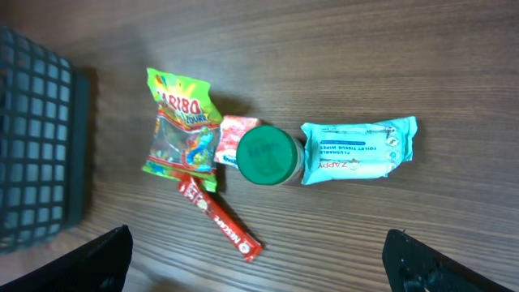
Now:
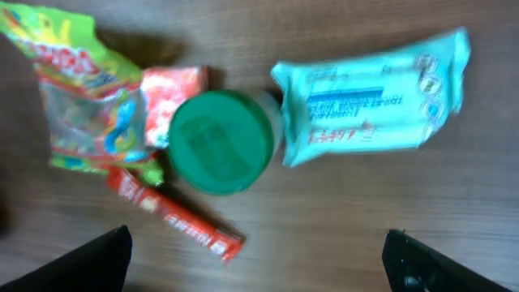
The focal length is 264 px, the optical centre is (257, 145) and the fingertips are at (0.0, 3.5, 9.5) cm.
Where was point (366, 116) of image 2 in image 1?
[354, 155]
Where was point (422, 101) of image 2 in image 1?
[387, 149]
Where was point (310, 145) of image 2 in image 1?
[319, 168]
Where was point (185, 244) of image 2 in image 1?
[218, 244]
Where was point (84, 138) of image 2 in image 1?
[174, 152]
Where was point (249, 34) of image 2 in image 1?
[291, 104]
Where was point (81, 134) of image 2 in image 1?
[173, 149]
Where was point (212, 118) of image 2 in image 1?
[265, 139]
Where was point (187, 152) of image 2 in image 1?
[247, 157]
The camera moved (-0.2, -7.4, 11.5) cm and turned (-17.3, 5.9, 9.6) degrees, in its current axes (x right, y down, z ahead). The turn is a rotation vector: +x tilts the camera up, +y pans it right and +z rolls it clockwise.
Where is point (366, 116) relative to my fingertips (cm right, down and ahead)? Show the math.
Match in image 1: (354, 155)
Lens distortion: small
With the camera's turn undone = (354, 155) rotated by (17.3, -5.9, -9.6) degrees = (321, 60)
Shift in y = 60 - 116 = -56 px
Pixels from centre = 60 - 145 = -85 px
Depth = (focal length · move down - pixels from centre · move ahead) / shift = (264 · (-7.4) - (-85) · 11.5) / (-56) = (-1953.6 - (-977.5)) / (-56) = -976.1 / (-56) = 17.4 cm
Right of the camera = (x - centre x) · depth / focal length = (366 - 257) · 17.4 / 264 = 7.2 cm
Down from the camera = (y - centre y) · depth / focal length = (116 - 145) · 17.4 / 264 = -1.9 cm
From the fingertips = (right, down, depth) - fingertips = (7.2, -1.9, 17.4) - (0.0, 3.5, 9.5) = (7.2, -5.4, 7.9) cm
Between the fingers? no
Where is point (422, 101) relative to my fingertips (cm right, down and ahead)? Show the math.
Match in image 1: (387, 149)
Lens distortion: small
With the camera's turn undone = (387, 149) rotated by (17.3, -5.9, -9.6) degrees = (353, 49)
Shift in x = 353 - 422 = -69 px
Pixels from centre = 353 - 257 = 96 px
Depth = (focal length · move right - pixels from centre · move ahead) / shift = (264 · (-0.2) - 96 · 11.5) / (-69) = (-52.8 - 1104) / (-69) = -1156.8 / (-69) = 16.8 cm
Right of the camera ≈ 10.7 cm
Down from the camera ≈ -2.8 cm
From the fingertips = (right, down, depth) - fingertips = (10.7, -2.8, 16.8) - (0.0, 3.5, 9.5) = (10.7, -6.3, 7.3) cm
Between the fingers? no
